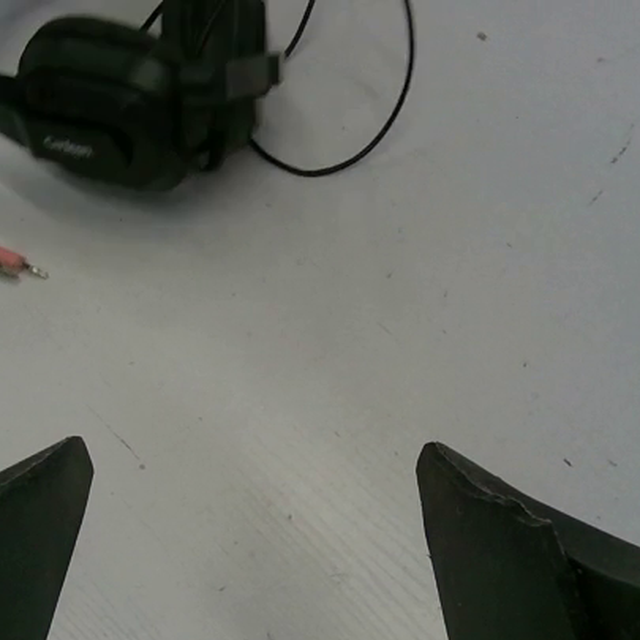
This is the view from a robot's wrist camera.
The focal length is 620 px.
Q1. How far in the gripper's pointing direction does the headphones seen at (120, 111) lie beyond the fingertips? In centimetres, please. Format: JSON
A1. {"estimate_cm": 18.0}

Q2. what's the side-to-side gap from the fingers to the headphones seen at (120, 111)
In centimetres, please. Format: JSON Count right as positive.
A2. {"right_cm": -6.4}

